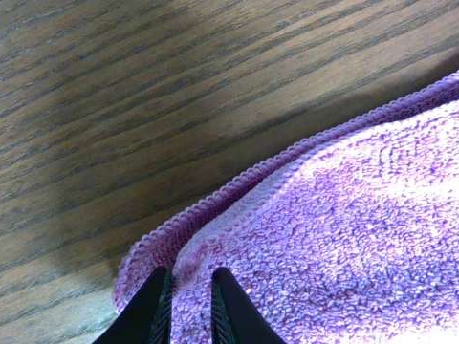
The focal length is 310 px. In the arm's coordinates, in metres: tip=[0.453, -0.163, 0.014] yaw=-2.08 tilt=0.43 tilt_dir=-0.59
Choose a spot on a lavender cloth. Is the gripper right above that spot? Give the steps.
Lavender cloth: pixel (346, 229)
Going straight down, the gripper lands at: (185, 272)
Gap right in the picture: about 0.057 m
Gap up in the picture: about 0.013 m
Picture right, in the arm's axes = (cos(yaw), sin(yaw)) = (cos(-2.08), sin(-2.08)) = (-0.487, -0.873)
Picture up, in the arm's axes = (-sin(yaw), cos(yaw)) = (0.873, -0.487)
Move = gap right * picture right + gap up * picture up = 0.057 * (-0.487, -0.873) + 0.013 * (0.873, -0.487) = (-0.016, -0.056) m
Goal = tip + move = (0.453, -0.163) + (-0.016, -0.056) = (0.437, -0.219) m
Length of the move = sqrt((-0.016)^2 + (-0.056)^2) = 0.058 m
Lined up (within 0.02 m)? 0.058 >= 0.02, so no
